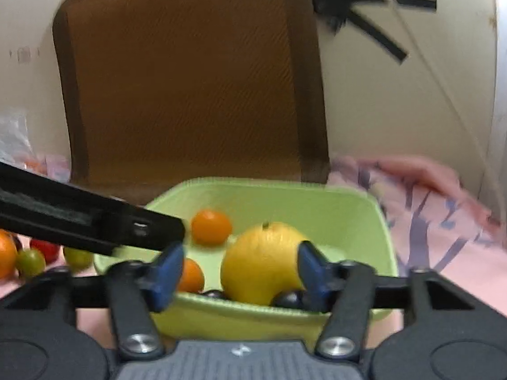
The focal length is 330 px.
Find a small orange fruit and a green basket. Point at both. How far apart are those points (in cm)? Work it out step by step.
Small orange fruit: pixel (210, 229), depth ≈ 28.4 cm
Green basket: pixel (342, 220), depth ≈ 27.8 cm
Offset in the image plane ≈ 11.4 cm
Depth offset = 28.4 - 27.8 = 0.6 cm
Distance = √(offset in the image plane² + depth offset²) = √(11.4² + 0.6²) = 11.4 cm
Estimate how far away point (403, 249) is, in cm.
27.5
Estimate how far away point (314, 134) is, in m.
0.411
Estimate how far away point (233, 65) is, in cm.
40.5
